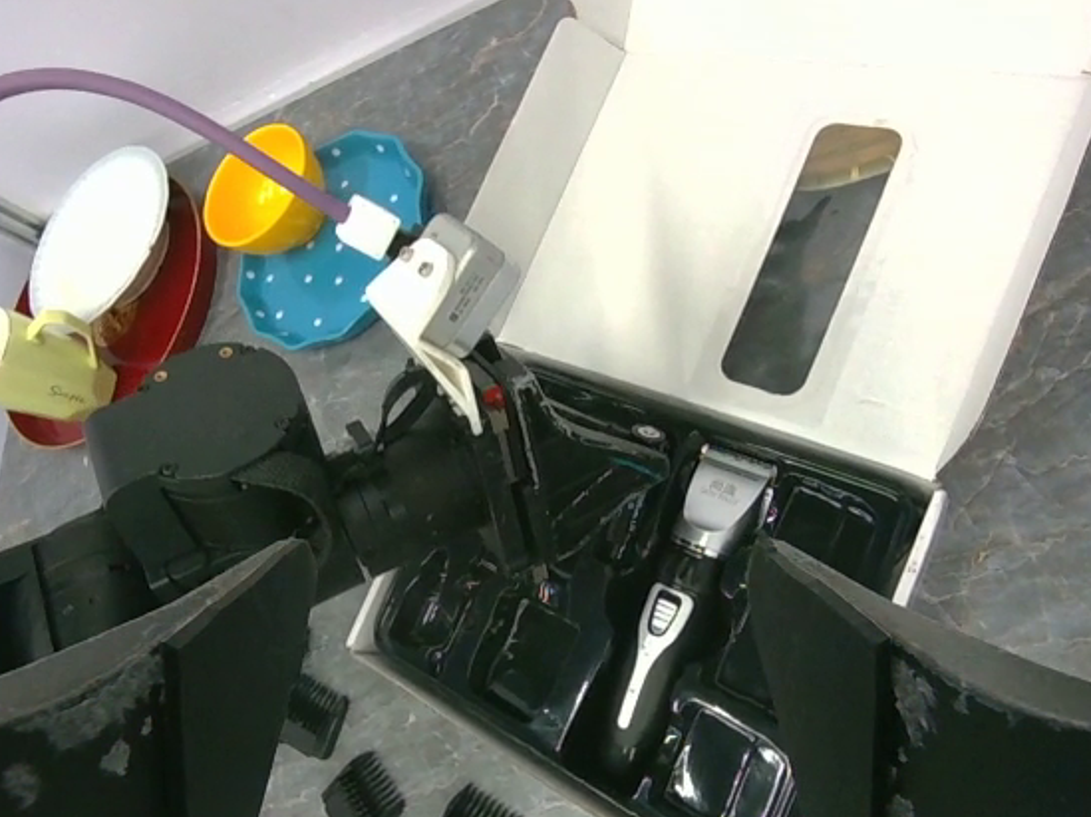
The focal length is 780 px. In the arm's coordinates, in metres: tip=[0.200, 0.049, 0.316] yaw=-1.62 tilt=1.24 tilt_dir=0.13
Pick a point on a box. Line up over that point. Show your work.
Box: at (682, 106)
Going straight down, the gripper lands at: (788, 648)
Gap right in the picture ≈ -0.023 m
Gap up in the picture ≈ 0.313 m
Picture right, in the arm's axes = (cos(yaw), sin(yaw)) = (cos(-1.62), sin(-1.62)) = (-0.049, -0.999)
Picture up, in the arm's axes = (-sin(yaw), cos(yaw)) = (0.999, -0.049)
Move = gap right · picture right + gap up · picture up = -0.023 · (-0.049, -0.999) + 0.313 · (0.999, -0.049) = (0.314, 0.008) m
Target = tip + move = (0.200, 0.049) + (0.314, 0.008) = (0.514, 0.057) m
Distance to move = √(0.314² + 0.008²) = 0.314 m
Lined up before the move (within 0.02 m)? 0.314 ≥ 0.02, so no
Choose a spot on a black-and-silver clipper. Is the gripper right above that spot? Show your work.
Black-and-silver clipper: at (726, 503)
Going straight down, the gripper lands at: (788, 648)
Gap right in the picture ≈ -0.025 m
Gap up in the picture ≈ 0.075 m
Picture right, in the arm's axes = (cos(yaw), sin(yaw)) = (cos(-1.62), sin(-1.62)) = (-0.049, -0.999)
Picture up, in the arm's axes = (-sin(yaw), cos(yaw)) = (0.999, -0.049)
Move = gap right · picture right + gap up · picture up = -0.025 · (-0.049, -0.999) + 0.075 · (0.999, -0.049) = (0.076, 0.021) m
Target = tip + move = (0.200, 0.049) + (0.076, 0.021) = (0.276, 0.070) m
Distance to move = √(0.076² + 0.021²) = 0.079 m
Lined up (within 0.02 m)? 0.079 ≥ 0.02, so no
